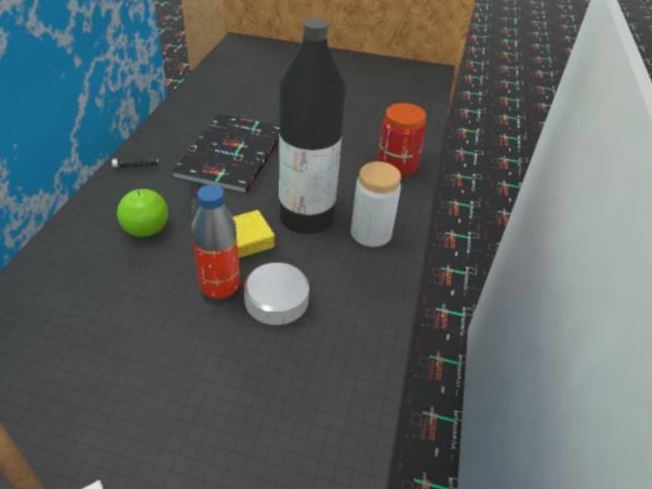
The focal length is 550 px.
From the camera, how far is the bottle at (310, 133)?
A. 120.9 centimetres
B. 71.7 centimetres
B
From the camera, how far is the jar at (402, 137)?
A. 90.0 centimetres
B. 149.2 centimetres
A
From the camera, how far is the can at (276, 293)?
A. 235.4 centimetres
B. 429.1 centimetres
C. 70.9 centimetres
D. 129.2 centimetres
C
